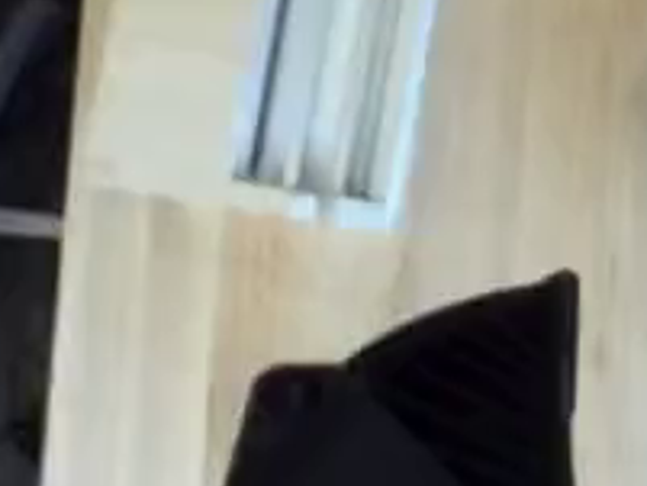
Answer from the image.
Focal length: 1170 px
closer to camera: the surface at (452, 239) or the surface at (14, 91)? Reply in plain English. Looking at the surface at (452, 239) and the surface at (14, 91), the camera sits closer to the surface at (452, 239).
Can you tell how far the surface at (11, 181) is from the camera? A rough figure will do. Reply in plain English. Judging by eye, the surface at (11, 181) is 6 ft from the camera.
Looking at this photo, is the surface at (271, 133) farther from the camera than the surface at (27, 207)? Yes or no? no
Camera-to-surface at (27, 20) range? A rough figure will do. Reply in plain English. From the lens, the surface at (27, 20) is about 6 ft away.
